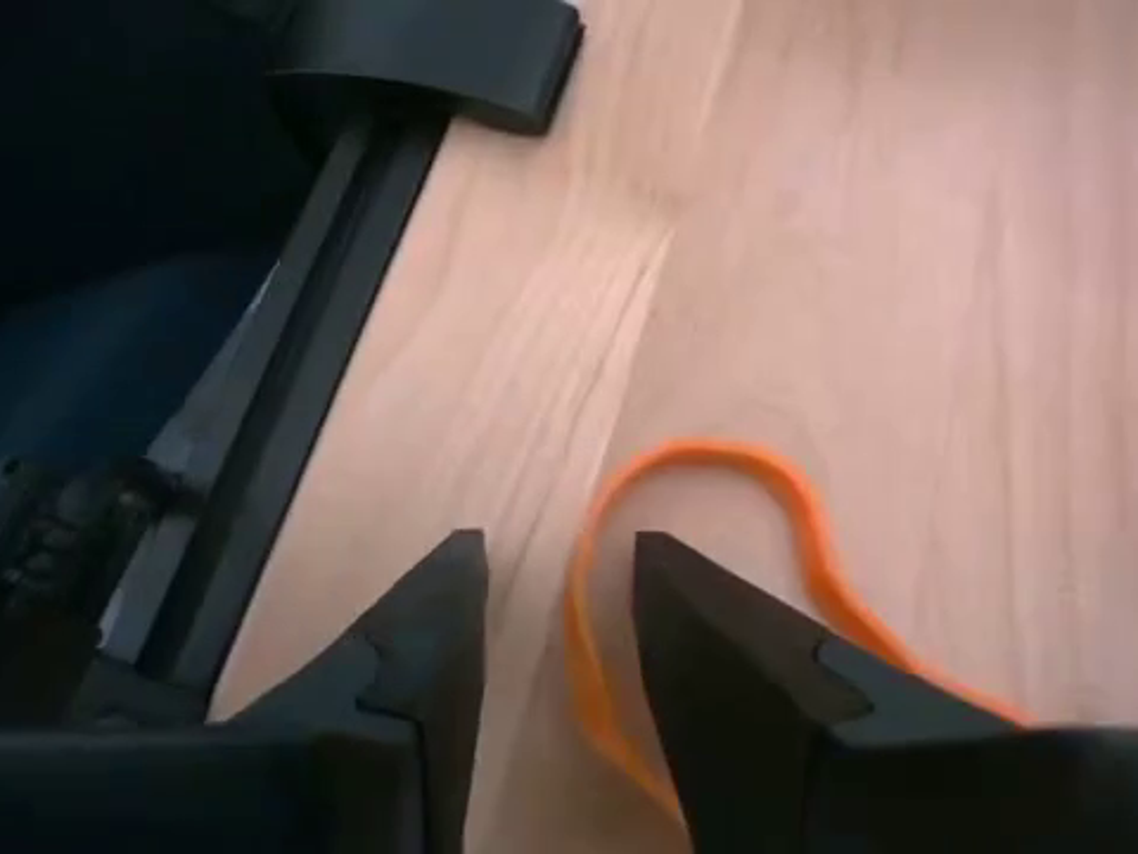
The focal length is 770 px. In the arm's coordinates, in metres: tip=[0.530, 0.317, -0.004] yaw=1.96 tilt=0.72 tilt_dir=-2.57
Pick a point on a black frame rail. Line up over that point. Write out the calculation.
Black frame rail: pixel (288, 406)
Where the gripper would land: (565, 561)
Gap right in the picture ≈ -0.035 m
Gap up in the picture ≈ 0.018 m
Picture right, in the arm's axes = (cos(yaw), sin(yaw)) = (cos(1.96), sin(1.96)) = (-0.379, 0.925)
Picture up, in the arm's axes = (-sin(yaw), cos(yaw)) = (-0.925, -0.379)
Move = gap right × picture right + gap up × picture up = -0.035 × (-0.379, 0.925) + 0.018 × (-0.925, -0.379) = (-0.003, -0.039) m
Target = tip + move = (0.530, 0.317) + (-0.003, -0.039) = (0.527, 0.278) m
Distance to move = √((-0.003)² + (-0.039)²) = 0.039 m
Lined up before the move (within 0.02 m)? 0.039 ≥ 0.02, so no
